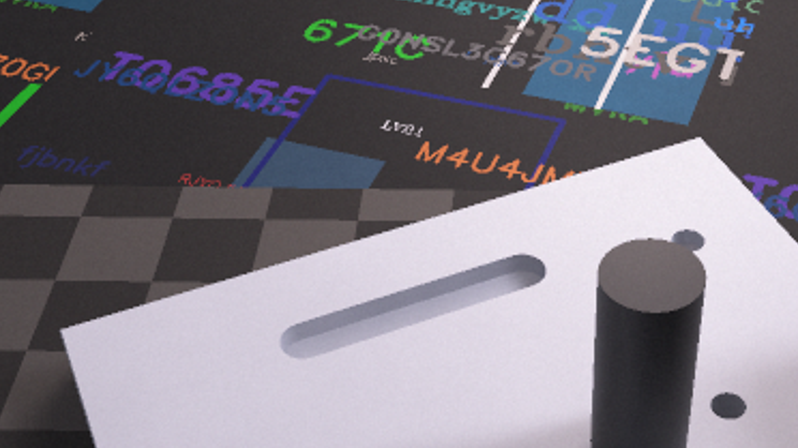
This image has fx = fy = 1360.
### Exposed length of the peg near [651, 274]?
62 millimetres

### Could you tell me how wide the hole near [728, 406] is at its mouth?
10 millimetres

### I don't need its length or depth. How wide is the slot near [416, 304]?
15 millimetres

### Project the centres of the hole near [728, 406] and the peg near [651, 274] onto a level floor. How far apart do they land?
28 millimetres

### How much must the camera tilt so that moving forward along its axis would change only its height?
49 deg

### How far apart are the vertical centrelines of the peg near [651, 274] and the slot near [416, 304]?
82 millimetres

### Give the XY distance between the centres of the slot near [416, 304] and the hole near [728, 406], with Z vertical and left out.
96 millimetres

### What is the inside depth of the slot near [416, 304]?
7 millimetres

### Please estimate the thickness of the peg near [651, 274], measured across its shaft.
25 millimetres

